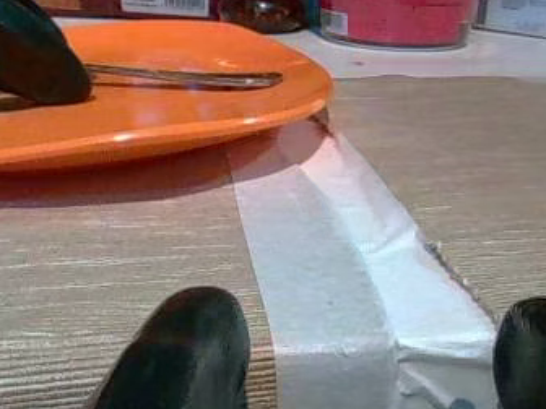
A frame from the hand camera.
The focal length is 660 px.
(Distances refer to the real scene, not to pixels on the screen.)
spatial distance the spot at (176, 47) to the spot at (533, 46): 25.5 cm
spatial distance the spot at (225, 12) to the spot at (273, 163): 29.0 cm
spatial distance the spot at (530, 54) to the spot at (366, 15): 10.8 cm
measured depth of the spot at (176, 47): 32.0 cm
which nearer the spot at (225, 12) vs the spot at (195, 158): The spot at (195, 158)
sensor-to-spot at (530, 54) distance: 41.4 cm
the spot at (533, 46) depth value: 44.1 cm
